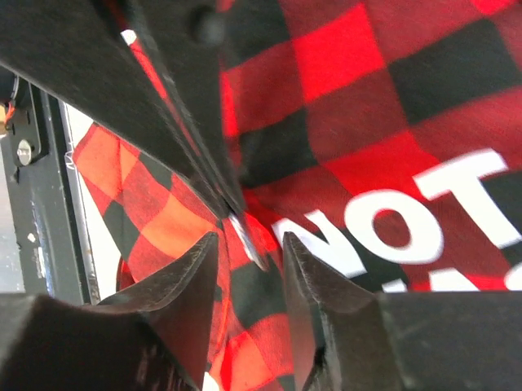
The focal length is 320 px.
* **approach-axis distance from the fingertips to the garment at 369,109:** 48 millimetres
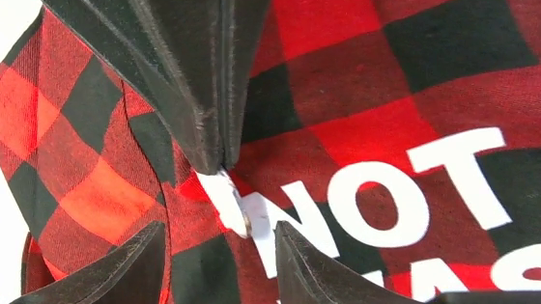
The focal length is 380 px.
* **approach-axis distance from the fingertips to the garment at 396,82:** 43 millimetres
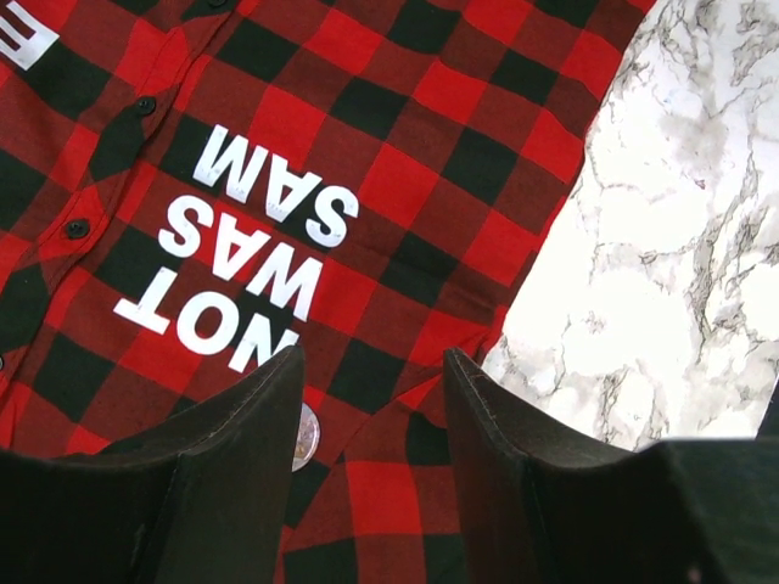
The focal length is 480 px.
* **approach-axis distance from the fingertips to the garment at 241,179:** 159 millimetres
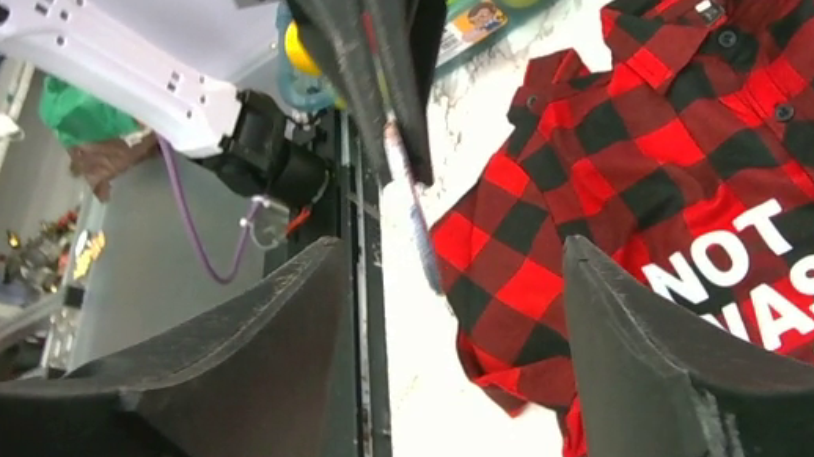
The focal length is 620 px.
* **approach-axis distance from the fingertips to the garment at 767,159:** 182 millimetres
